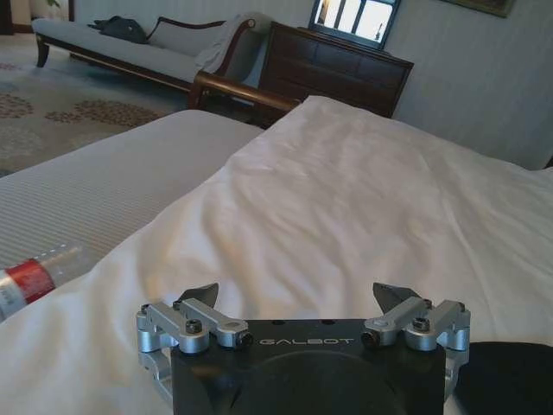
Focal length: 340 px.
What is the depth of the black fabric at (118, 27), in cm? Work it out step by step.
True size ≈ 50.4 cm
Opposite edges: (94, 21), (146, 34)
Size in pixels = √((146 − 94)² + (34 − 21)²) = 54 px
Depth = focal length × true size ÷ size in pixels = 340 × 50.4 ÷ 54 = 317.3 cm
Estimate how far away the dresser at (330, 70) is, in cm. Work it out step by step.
True size ≈ 112.4 cm
Opposite edges: (266, 56), (402, 86)
Size in pixels = √((402 − 266)² + (86 − 56)²) = 139 px
Depth = focal length × true size ÷ size in pixels = 340 × 112.4 ÷ 139 = 274.9 cm
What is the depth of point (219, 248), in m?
0.352
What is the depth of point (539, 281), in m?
0.487
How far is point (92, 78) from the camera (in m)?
3.075
